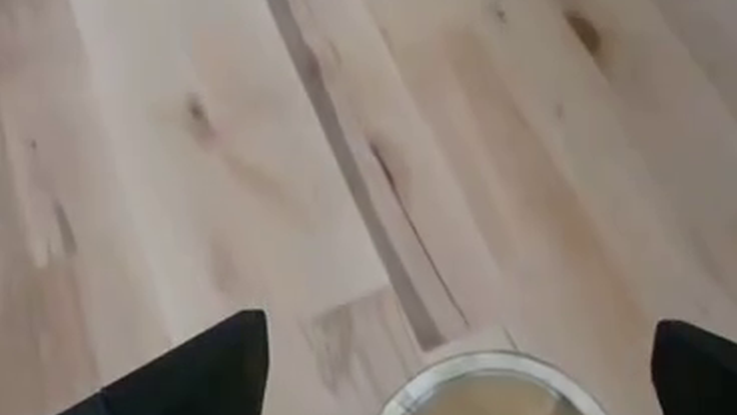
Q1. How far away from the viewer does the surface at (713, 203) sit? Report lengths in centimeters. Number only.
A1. 27.6

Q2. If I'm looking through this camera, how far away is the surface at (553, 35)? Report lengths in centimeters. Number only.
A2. 31.6

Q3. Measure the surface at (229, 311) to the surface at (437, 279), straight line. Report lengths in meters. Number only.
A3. 0.087

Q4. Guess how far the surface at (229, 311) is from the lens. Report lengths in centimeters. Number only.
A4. 26.7

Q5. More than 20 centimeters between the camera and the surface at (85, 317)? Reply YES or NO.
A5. YES

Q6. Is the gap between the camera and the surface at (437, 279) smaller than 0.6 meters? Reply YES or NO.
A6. YES

